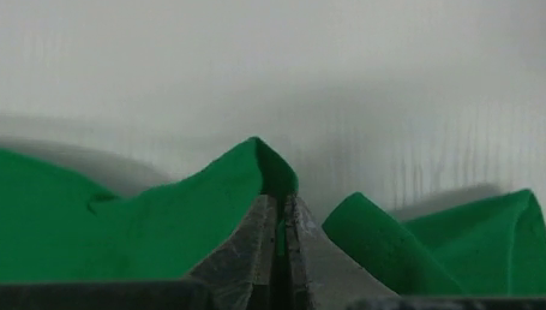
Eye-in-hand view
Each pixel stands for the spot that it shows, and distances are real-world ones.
Measure the spot at pixel x=105, y=6 to the spot at pixel x=28, y=64, straight line. Round it.
=> 2 in.
distance camera the spot at pixel x=89, y=36
Round it.
=> 11 in.
The spot at pixel x=504, y=249 is how far from the spot at pixel x=89, y=36? Round it.
=> 9 in.
If I'm looking through this camera, how far away is the spot at pixel x=28, y=64? Round it.
=> 11 in.
Could you estimate how far the spot at pixel x=449, y=179 is from the camera? Round it.
=> 10 in.
Could you estimate how far the spot at pixel x=504, y=249 is from the camera? Round it.
=> 9 in.
what's the real distance the spot at pixel x=449, y=179 to the spot at pixel x=288, y=28
Round it.
=> 4 in.
depth of the spot at pixel x=287, y=118
Round it.
=> 10 in.
